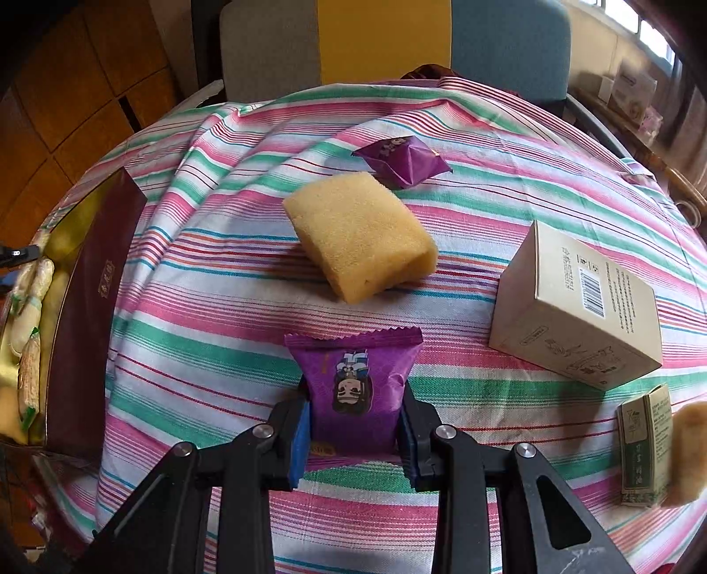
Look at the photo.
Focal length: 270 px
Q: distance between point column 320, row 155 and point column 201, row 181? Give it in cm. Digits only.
12.0
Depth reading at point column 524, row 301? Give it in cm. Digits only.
9.8
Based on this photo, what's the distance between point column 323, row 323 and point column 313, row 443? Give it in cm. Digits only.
6.4
